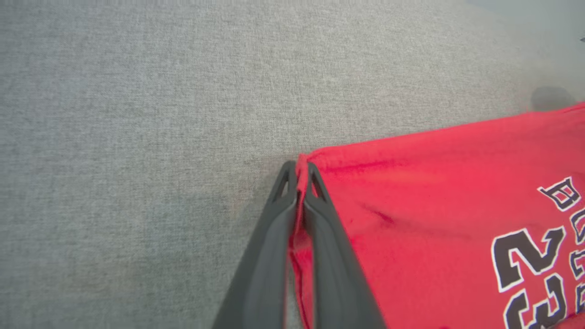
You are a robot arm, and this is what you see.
How far is pixel x=497, y=15 from where the picture was taken?
roughly 0.225 m
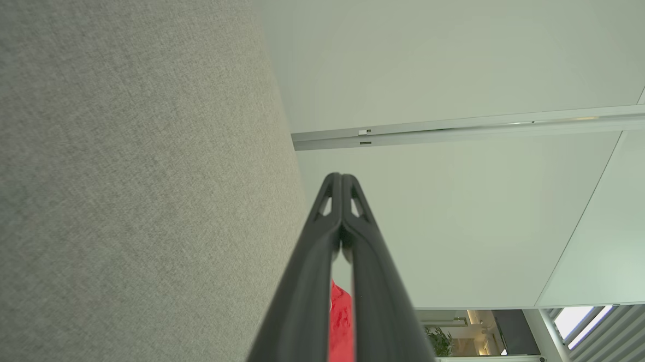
How far is pixel x=95, y=315 from where the picture was taken?
roughly 0.133 m
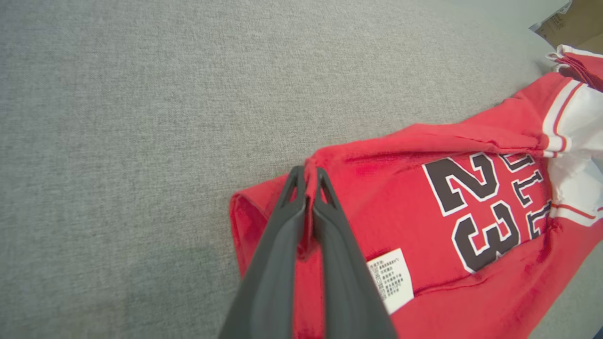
How far is pixel x=243, y=257 from where the picture was taken?
roughly 0.115 m
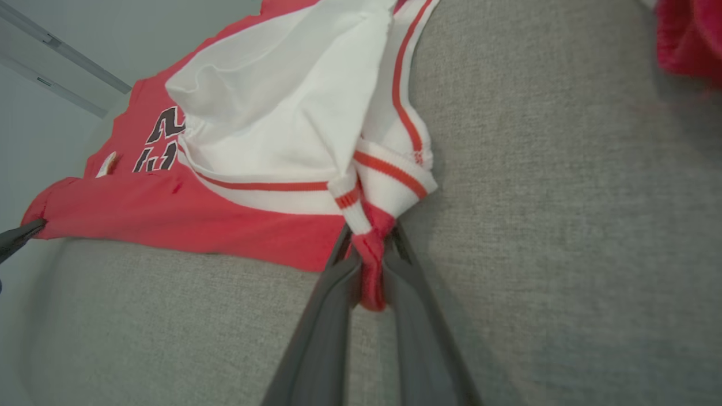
How far is pixel x=467, y=60 from where the picture was taken?
roughly 0.124 m
